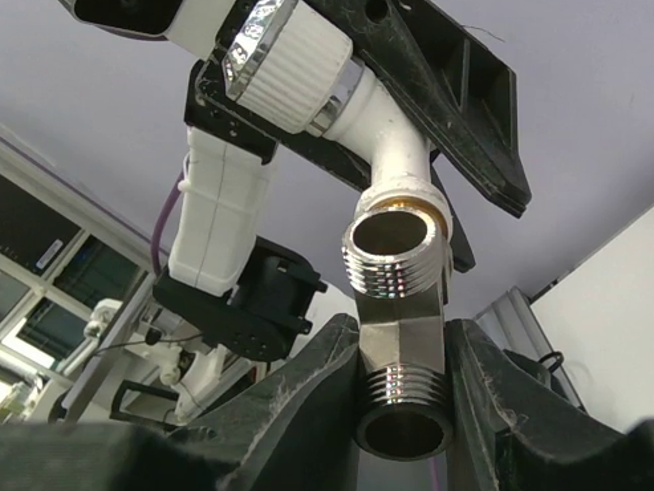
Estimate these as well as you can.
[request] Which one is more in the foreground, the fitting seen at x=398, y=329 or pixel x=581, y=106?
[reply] the fitting seen at x=398, y=329
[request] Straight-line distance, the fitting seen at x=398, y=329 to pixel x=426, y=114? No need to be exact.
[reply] 3 inches
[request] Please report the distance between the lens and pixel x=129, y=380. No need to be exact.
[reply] 87 inches
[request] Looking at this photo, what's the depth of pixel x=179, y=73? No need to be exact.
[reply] 26 inches
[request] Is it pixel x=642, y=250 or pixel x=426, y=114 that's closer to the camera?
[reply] pixel x=426, y=114
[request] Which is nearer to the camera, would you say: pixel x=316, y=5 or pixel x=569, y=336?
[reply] pixel x=316, y=5
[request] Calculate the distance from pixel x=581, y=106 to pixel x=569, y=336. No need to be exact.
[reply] 12 inches
